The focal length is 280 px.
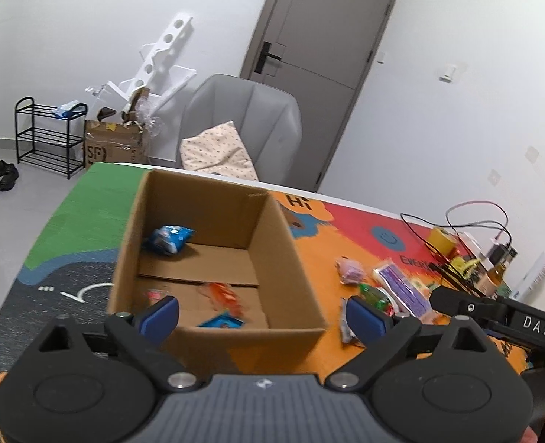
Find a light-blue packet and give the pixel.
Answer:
(223, 322)

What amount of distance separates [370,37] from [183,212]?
82.34 inches

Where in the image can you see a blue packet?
(168, 239)

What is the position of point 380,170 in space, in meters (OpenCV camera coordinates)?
(0.656, -0.316, 1.581)

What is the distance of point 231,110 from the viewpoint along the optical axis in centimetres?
105.4

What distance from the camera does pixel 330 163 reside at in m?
2.21

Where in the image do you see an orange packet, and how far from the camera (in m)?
(221,295), 0.275 m

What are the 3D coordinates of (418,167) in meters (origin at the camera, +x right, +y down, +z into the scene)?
(0.749, -0.283, 1.269)

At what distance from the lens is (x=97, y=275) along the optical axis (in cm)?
27.0

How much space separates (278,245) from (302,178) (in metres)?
2.03

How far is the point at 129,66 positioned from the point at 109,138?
0.55m

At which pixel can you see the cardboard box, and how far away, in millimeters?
(210, 252), 360 millimeters

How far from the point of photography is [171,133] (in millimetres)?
1789

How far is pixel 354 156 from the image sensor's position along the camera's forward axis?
6.120 feet

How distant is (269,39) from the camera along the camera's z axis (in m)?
1.60

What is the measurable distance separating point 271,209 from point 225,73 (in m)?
1.72

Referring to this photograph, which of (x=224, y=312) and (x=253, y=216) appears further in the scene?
(x=253, y=216)

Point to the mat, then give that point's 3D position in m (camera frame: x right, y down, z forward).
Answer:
(80,208), at (-0.291, -0.023, 0.348)

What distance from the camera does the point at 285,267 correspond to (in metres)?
0.28

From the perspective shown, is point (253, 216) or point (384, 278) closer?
point (253, 216)

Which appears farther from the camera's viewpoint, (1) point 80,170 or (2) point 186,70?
(1) point 80,170

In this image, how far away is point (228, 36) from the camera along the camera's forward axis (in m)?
1.54
